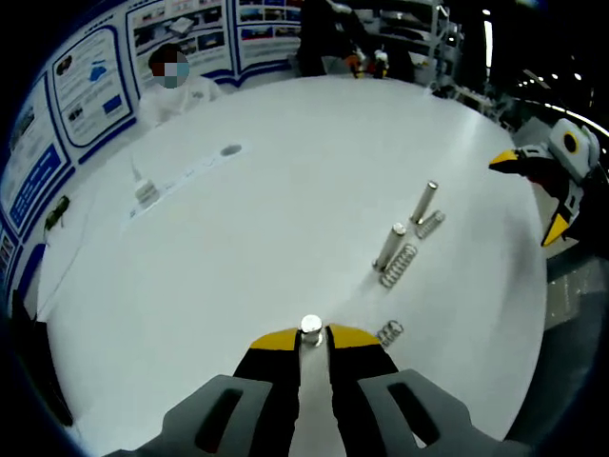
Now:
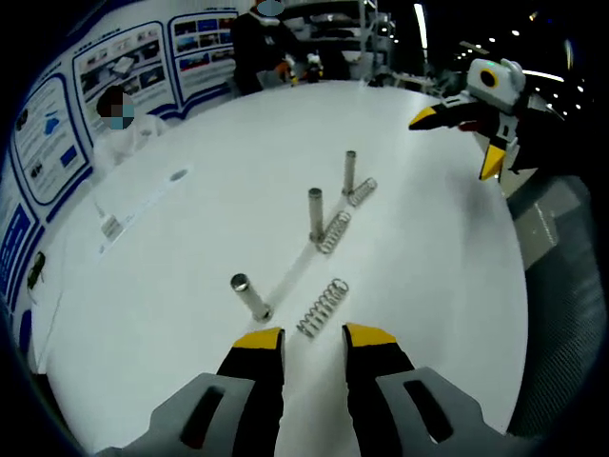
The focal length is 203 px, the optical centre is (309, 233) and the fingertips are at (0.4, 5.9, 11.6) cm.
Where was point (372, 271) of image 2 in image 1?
[426, 317]
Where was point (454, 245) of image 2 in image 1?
[496, 301]
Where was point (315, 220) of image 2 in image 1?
[387, 252]
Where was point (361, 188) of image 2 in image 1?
[429, 220]
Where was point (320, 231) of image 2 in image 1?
[386, 262]
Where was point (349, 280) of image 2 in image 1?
[404, 322]
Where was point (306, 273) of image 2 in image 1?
[364, 305]
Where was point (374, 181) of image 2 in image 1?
[442, 214]
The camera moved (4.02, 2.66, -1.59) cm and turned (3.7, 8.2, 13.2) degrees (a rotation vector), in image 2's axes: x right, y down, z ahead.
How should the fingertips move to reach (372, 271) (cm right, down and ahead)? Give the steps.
Same point in image 1: (426, 317)
Lens distortion: too large to triangulate
Depth by eye ≈ 17.6 cm
Right of the camera ≈ 5.7 cm
Down from the camera ≈ 3.5 cm
From the fingertips = (right, down, depth) - fingertips = (5.7, 3.5, 17.6) - (0.4, 5.9, 11.6) = (5.3, -2.4, 6.0) cm
Between the fingers? no
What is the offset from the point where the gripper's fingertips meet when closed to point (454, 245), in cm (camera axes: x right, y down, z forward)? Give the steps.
Same point in image 1: (496, 301)
Lens distortion: too large to triangulate
Depth by eye ≈ 18.7 cm
Right of the camera ≈ 16.4 cm
Down from the camera ≈ 1.3 cm
From the fingertips = (right, down, depth) - fingertips = (16.4, 1.3, 18.7) - (0.4, 5.9, 11.6) = (16.0, -4.6, 7.1) cm
Between the fingers? no
